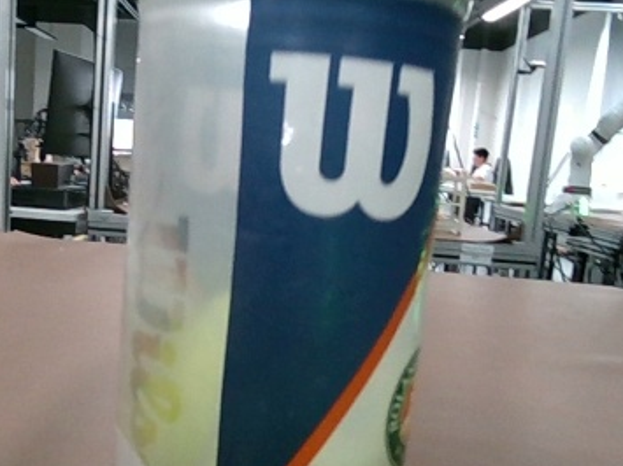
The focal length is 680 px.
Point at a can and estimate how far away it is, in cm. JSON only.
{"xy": [297, 65], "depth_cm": 12.8}
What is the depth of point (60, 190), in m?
1.926
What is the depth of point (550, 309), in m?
0.903
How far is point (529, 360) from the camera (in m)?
0.651
